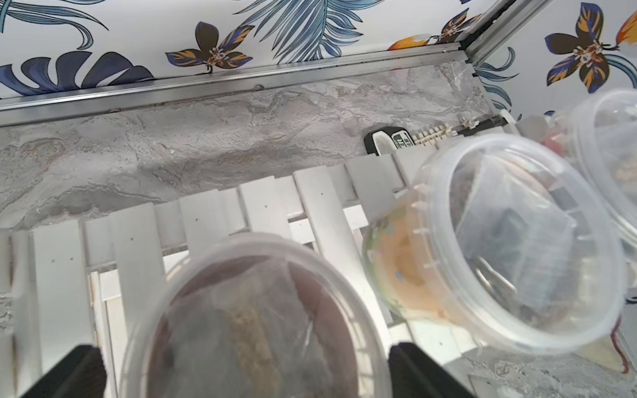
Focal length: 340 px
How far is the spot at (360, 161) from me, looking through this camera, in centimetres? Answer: 20.1 centimetres.
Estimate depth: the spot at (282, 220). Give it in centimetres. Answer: 17.1 centimetres.
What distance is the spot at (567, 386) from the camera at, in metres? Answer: 0.539 metres.
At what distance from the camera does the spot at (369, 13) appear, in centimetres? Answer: 53.7 centimetres.
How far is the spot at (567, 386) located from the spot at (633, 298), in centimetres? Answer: 20.2 centimetres.
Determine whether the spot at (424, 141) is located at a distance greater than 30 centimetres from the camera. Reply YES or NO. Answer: YES.
